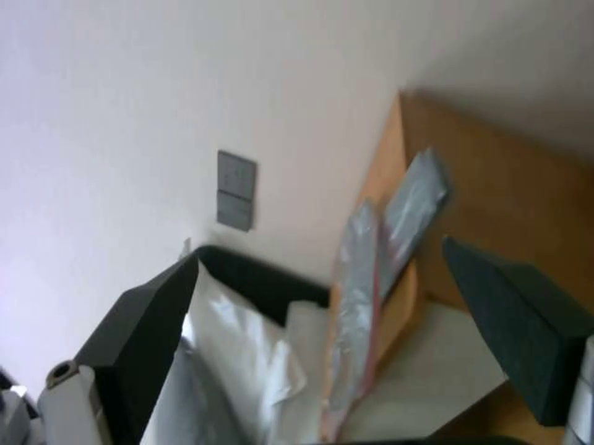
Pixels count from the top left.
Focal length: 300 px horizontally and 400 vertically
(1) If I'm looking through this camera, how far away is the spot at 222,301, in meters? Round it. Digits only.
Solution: 0.81
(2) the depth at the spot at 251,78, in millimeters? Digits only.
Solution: 586
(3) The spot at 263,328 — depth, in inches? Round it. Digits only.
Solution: 31
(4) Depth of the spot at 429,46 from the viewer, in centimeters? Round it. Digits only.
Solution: 50
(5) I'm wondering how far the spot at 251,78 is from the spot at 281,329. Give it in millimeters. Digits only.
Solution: 483
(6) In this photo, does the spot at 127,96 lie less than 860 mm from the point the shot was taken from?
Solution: yes
